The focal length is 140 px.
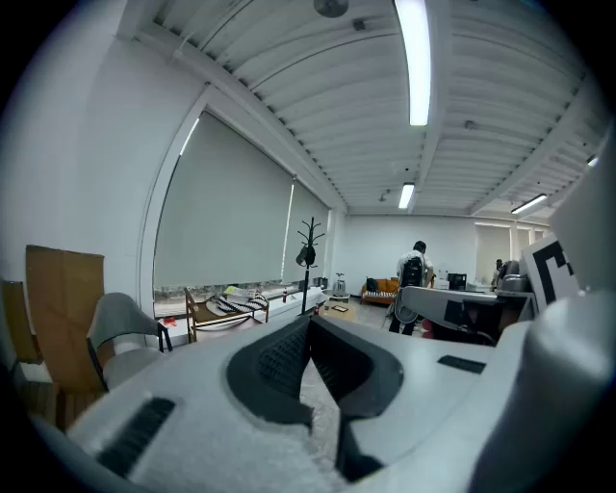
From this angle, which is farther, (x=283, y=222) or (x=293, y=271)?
(x=293, y=271)

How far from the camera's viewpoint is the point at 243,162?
1.529m

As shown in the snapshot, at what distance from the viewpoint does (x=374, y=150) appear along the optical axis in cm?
192.8

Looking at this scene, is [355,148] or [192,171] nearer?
[192,171]

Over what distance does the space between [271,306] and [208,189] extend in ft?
5.570

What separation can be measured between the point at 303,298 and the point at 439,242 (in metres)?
4.009

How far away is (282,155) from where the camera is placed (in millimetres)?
1915

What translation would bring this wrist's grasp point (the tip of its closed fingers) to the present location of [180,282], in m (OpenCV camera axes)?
(-1.154, 0.260, 0.946)

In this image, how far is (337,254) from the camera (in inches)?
156.40

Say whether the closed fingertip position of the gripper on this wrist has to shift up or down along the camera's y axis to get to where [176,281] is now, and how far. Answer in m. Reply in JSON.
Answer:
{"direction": "down", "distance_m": 0.247}

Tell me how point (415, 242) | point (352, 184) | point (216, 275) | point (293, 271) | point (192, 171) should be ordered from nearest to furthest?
point (192, 171) < point (216, 275) < point (293, 271) < point (352, 184) < point (415, 242)

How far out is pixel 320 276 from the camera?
3608 mm

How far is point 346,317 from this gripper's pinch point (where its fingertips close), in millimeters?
1854

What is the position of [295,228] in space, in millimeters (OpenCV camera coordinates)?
(-213, -344, 2555)

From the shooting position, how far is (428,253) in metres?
3.323

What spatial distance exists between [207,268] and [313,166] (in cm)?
233.0

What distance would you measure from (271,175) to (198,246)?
1387mm

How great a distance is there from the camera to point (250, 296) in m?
1.154

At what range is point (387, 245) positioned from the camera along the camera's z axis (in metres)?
3.876

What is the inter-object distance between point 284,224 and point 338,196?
6.593ft

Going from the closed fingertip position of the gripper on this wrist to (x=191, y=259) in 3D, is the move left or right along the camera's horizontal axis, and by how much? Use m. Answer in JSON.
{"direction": "left", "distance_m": 1.087}

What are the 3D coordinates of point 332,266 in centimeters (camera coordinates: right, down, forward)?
(66.5, 47.5, 373.3)

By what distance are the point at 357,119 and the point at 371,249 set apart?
3346 mm

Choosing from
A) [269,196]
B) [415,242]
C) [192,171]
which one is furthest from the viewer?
[415,242]

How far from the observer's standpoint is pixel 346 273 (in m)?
4.229

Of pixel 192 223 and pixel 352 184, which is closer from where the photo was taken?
pixel 192 223

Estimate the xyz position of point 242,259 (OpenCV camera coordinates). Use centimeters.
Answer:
(-77.8, 13.8, 165.5)
